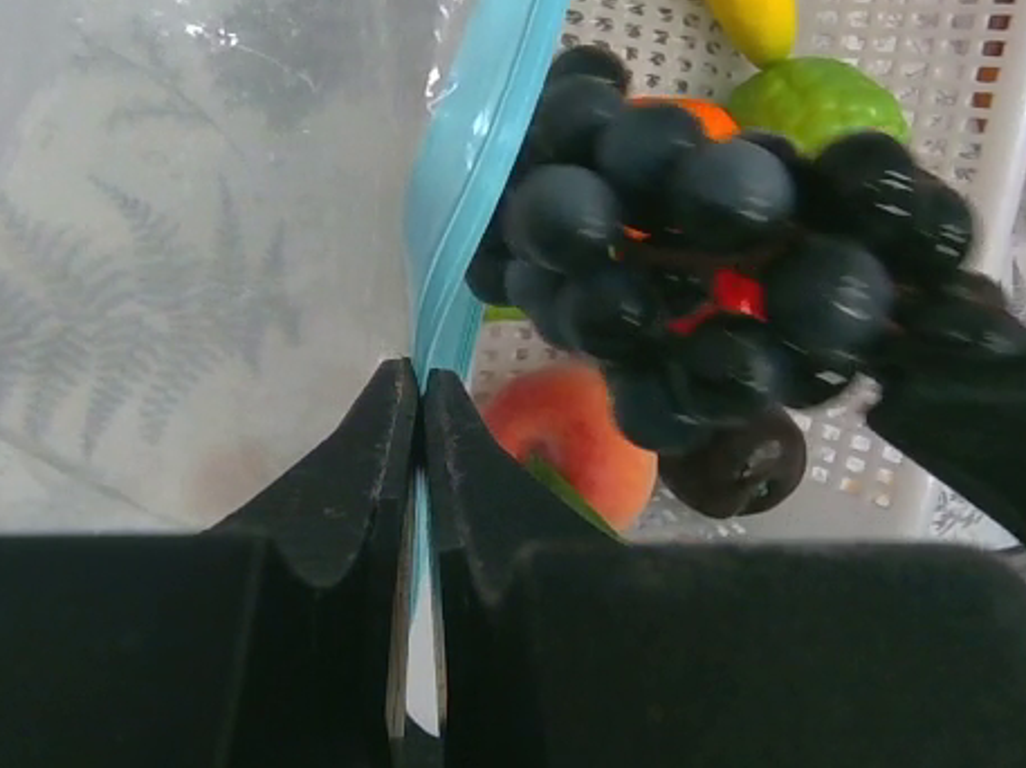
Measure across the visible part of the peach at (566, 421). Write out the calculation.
Actual size ≈ 6.6 cm
Edge pixels: (510, 382), (653, 482)
Apparent size = √((653 - 510)² + (482 - 382)²) = 174 px
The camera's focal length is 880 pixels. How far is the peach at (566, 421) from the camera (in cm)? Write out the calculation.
Depth = focal length · actual size / apparent size = 880 · 6.6 / 174 = 33.4 cm
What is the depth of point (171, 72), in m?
0.291
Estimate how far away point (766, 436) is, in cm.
38.5
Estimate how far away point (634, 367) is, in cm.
14.7
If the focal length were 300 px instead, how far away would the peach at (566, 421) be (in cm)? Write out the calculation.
Depth = focal length · actual size / apparent size = 300 · 6.6 / 174 = 11.4 cm
